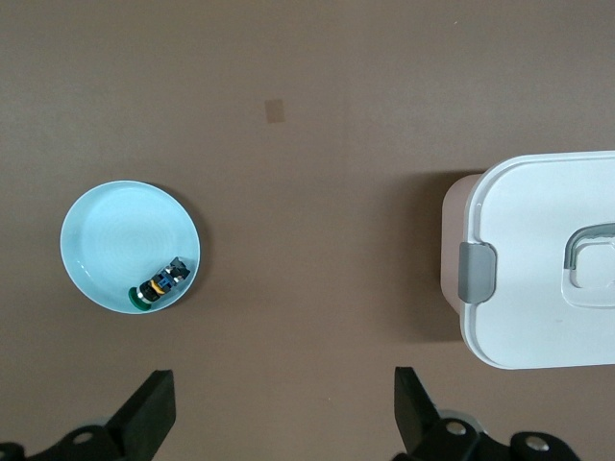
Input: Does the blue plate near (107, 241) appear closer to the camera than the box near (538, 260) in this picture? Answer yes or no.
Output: no
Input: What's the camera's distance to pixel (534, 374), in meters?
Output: 0.582 m, roughly.
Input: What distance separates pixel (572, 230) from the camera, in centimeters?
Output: Roughly 38.2 cm from the viewpoint.
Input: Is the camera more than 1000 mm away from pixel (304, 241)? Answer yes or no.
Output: no
